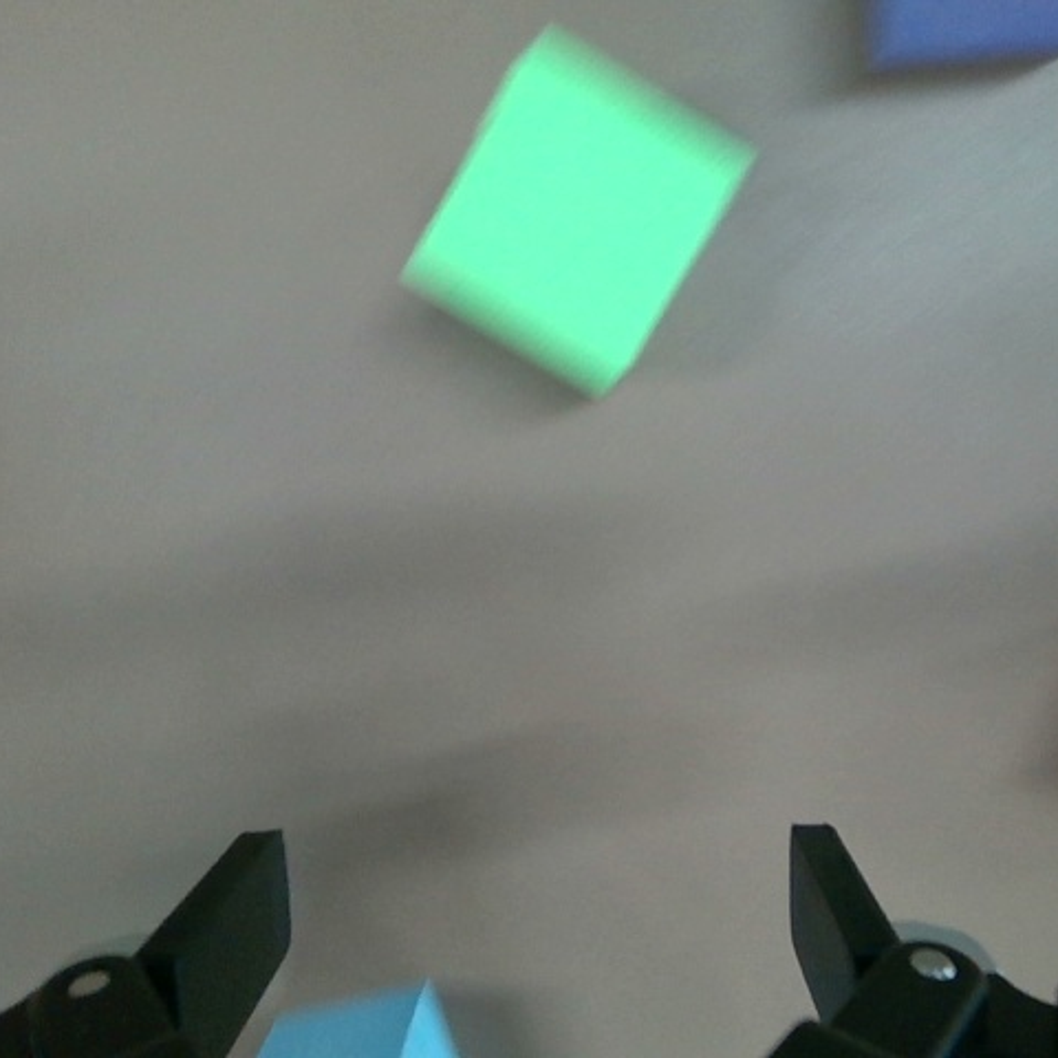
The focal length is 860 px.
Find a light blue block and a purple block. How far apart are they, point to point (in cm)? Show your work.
Light blue block: pixel (397, 1023), depth: about 29.7 cm
Purple block: pixel (995, 34), depth: about 24.1 cm
Offset in the image plane: about 36.4 cm
Depth offset = 29.7 - 24.1 = 5.6 cm
Distance = sqrt(offset in the image plane^2 + depth offset^2) = sqrt(36.4^2 + 5.6^2) = 36.8 cm
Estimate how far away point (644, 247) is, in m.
0.21
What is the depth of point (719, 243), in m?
0.27
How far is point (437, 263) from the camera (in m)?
0.21
